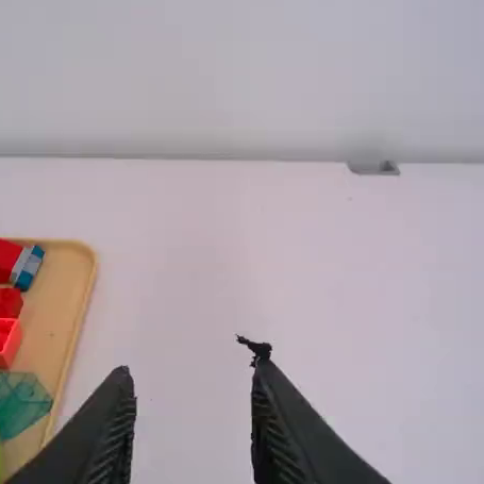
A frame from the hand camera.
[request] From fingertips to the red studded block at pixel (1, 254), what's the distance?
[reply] About 33cm.
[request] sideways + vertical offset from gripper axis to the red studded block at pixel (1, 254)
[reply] 17cm left, then 11cm down.
